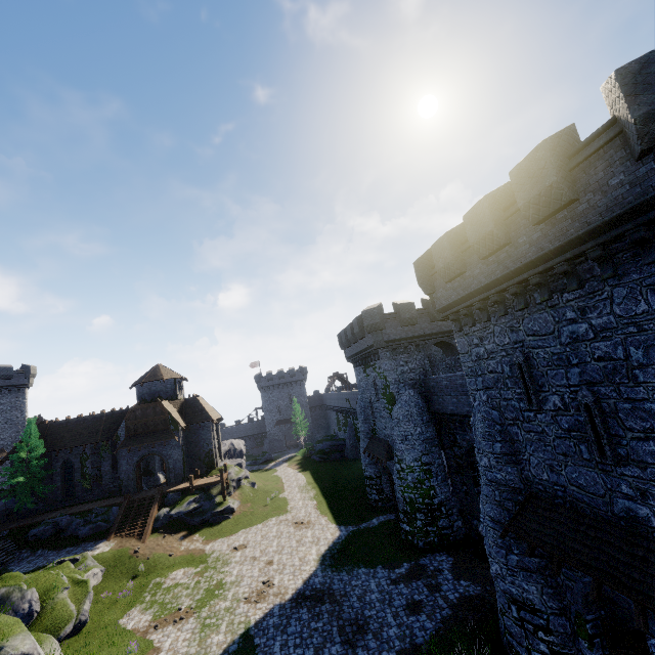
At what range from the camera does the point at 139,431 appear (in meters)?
35.8

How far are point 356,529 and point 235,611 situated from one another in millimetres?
11048

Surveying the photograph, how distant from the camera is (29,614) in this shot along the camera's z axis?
18109 mm

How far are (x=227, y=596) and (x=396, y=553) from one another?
11.0 meters

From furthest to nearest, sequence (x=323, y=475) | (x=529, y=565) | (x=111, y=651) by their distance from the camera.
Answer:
(x=323, y=475)
(x=111, y=651)
(x=529, y=565)

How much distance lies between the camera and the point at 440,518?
880 inches

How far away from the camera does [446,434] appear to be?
24.4 metres

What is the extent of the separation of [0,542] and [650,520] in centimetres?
4347

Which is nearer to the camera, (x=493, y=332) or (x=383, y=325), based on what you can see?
(x=493, y=332)

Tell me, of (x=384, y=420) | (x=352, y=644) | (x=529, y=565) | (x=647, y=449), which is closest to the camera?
(x=647, y=449)

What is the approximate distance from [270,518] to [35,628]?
17298 mm

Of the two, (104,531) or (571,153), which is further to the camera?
(104,531)

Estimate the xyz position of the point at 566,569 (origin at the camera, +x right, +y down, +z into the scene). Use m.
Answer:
(8.23, 8.34, 11.28)

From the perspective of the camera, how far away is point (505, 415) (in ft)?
43.1

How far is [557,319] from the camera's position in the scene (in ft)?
33.5

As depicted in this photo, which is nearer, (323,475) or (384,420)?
(384,420)

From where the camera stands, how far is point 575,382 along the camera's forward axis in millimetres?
9914

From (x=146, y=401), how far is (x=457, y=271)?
129ft

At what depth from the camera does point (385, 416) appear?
27.3 meters

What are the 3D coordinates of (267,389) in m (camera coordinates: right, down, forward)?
(-13.36, 13.81, 73.06)

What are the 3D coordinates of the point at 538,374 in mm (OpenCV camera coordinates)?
(7235, 1594, 11211)

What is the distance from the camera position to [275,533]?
27.8 metres

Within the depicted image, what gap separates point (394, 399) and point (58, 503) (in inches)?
1509
